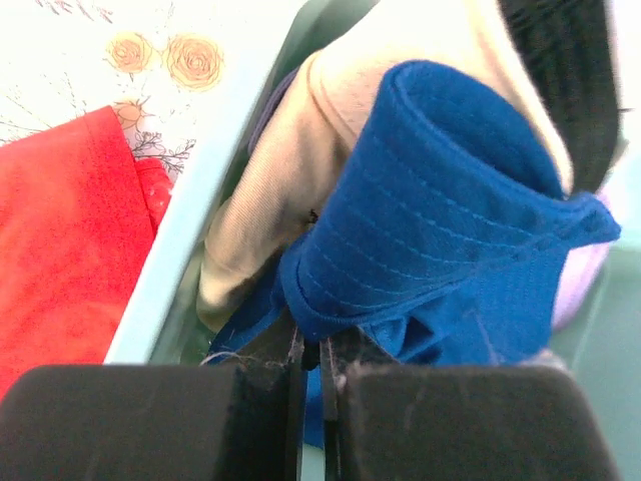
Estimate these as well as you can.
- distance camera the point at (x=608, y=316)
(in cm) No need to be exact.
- Approximately 26 centimetres
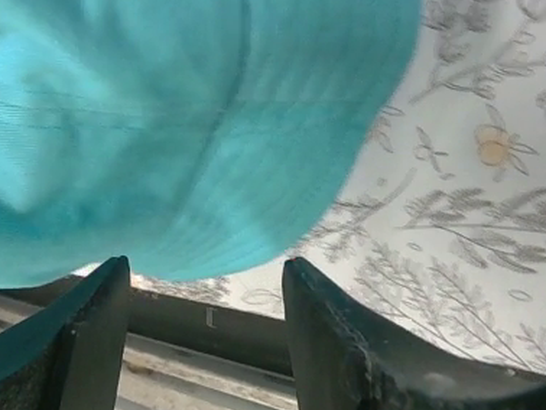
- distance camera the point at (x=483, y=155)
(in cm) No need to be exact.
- Approximately 25 centimetres
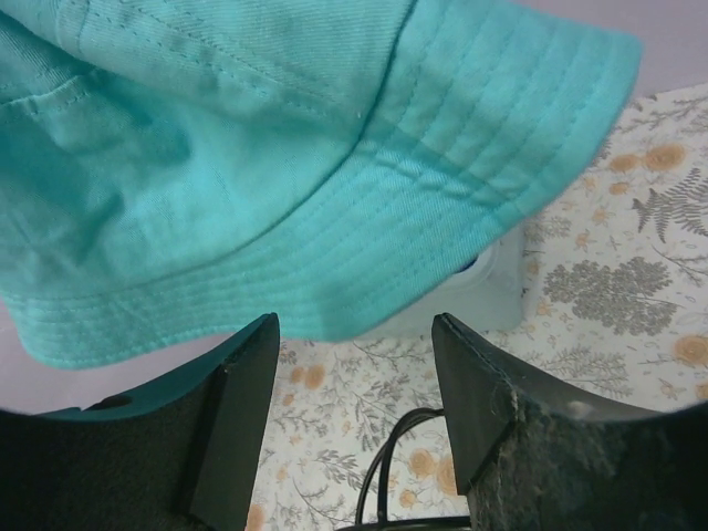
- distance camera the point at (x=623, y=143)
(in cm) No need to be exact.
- Approximately 54 centimetres
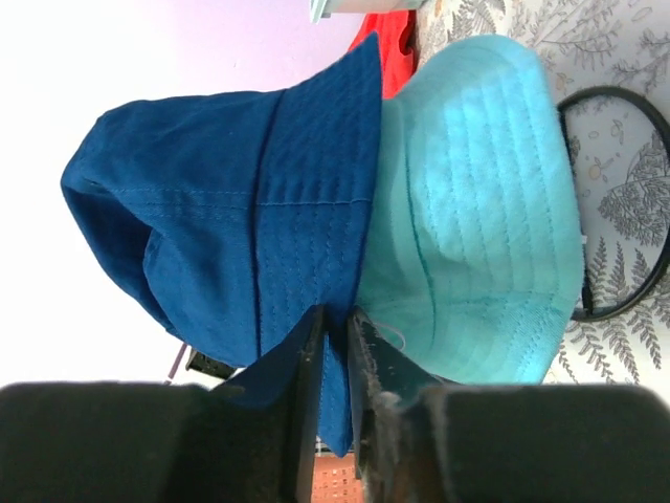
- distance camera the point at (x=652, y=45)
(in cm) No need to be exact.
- Approximately 21 centimetres
